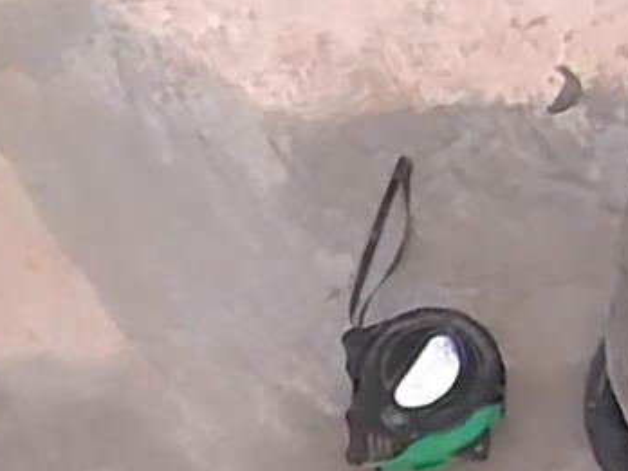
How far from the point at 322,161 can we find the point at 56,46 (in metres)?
0.177

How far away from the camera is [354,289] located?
622mm

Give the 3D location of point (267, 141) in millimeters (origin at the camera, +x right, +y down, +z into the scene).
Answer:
(-26, -53, 659)

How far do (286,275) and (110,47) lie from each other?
181 mm

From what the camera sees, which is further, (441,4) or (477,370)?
(441,4)

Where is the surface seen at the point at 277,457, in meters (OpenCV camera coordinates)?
(-0.018, 0.113, 0.592)

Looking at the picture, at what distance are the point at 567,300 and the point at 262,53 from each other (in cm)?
23.2

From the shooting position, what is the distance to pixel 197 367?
2.022 feet

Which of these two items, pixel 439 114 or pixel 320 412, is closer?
pixel 320 412

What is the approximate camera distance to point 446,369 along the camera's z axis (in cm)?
56.2

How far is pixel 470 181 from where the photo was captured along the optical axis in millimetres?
641

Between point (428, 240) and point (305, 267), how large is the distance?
6.9 cm

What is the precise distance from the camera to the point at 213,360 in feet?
2.025

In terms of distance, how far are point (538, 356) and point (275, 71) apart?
22.8 centimetres

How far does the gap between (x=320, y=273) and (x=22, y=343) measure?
0.161 m

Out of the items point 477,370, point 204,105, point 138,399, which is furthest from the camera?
point 204,105

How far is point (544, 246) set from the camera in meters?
0.619

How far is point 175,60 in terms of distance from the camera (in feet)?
2.265

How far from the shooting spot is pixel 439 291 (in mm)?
617

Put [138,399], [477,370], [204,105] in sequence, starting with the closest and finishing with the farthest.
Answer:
[477,370], [138,399], [204,105]

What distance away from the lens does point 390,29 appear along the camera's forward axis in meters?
0.684

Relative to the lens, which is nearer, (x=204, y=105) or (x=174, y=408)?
(x=174, y=408)

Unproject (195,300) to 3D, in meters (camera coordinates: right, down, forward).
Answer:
(-0.063, 0.035, 0.633)
